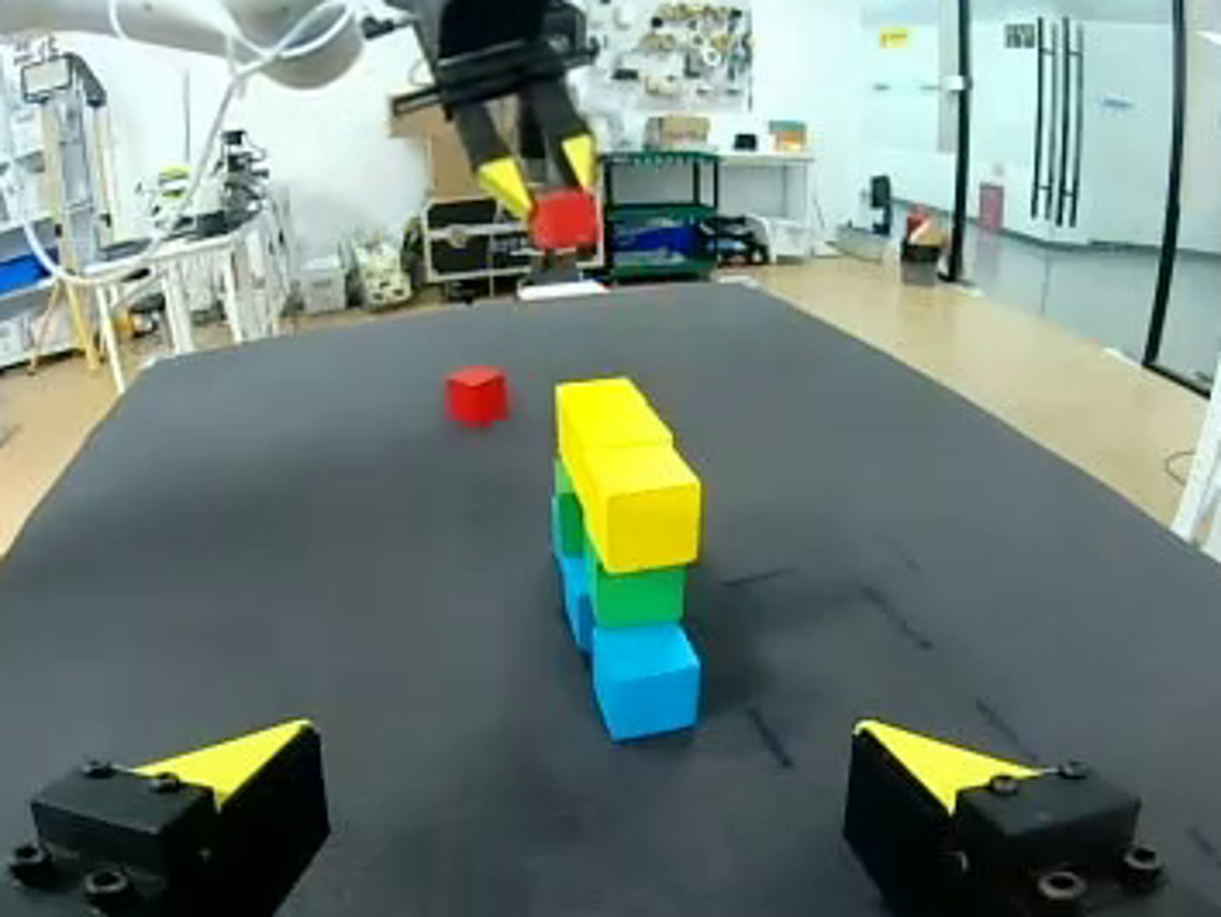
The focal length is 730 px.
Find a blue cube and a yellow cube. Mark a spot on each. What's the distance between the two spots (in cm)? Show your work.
Blue cube: at (646, 673), depth ≈ 23.0 cm
Yellow cube: at (639, 494), depth ≈ 21.8 cm
Offset across the image ≈ 5.8 cm
Depth offset = 23.0 - 21.8 = 1.2 cm
Distance = √(offset across the image² + depth offset²) = √(5.8² + 1.2²) = 5.9 cm
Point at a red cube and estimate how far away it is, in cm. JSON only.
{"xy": [470, 391], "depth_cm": 47.3}
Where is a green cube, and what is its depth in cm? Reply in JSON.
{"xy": [626, 598], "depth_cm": 24.3}
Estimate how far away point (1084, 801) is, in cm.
6.2
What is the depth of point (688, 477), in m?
0.222
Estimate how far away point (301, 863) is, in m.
0.093
